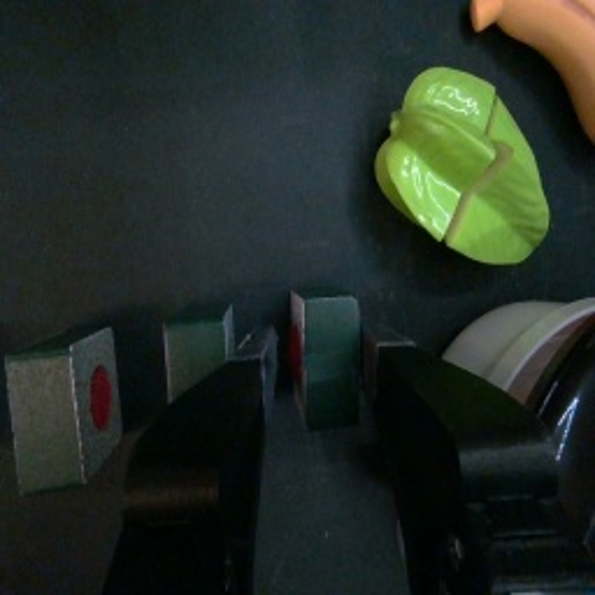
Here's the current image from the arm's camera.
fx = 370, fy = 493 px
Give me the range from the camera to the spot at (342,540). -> 17.9 cm.
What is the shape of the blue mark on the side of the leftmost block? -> The mark is red, and it is oval.
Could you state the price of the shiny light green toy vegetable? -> The price cannot be determined from the photo.
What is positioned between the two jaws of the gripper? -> A block with a green face.
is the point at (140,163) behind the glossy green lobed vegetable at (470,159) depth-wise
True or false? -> True.
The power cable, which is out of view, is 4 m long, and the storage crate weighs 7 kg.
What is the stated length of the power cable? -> The power cable is stated to be 4 m long.
